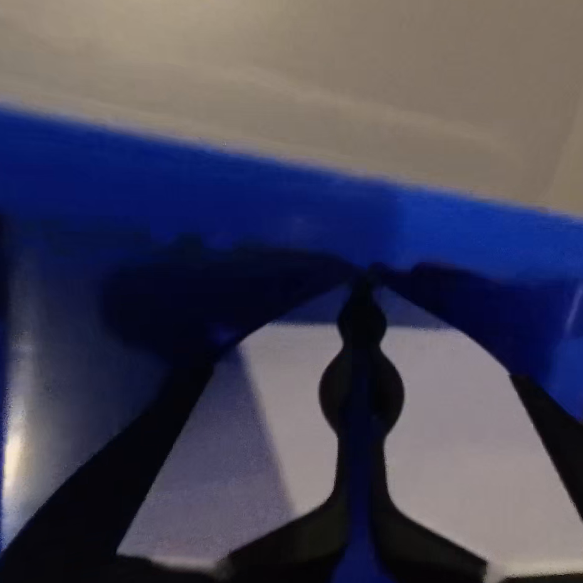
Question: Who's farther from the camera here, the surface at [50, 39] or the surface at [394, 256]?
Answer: the surface at [50, 39]

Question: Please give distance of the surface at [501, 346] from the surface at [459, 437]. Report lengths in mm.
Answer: 52 mm

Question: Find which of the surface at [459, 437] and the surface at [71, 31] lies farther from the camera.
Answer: the surface at [71, 31]

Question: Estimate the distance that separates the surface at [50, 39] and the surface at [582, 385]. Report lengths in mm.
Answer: 141 mm

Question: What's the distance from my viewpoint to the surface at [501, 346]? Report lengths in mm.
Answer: 120 mm

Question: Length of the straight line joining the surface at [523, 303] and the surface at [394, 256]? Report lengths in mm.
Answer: 64 mm

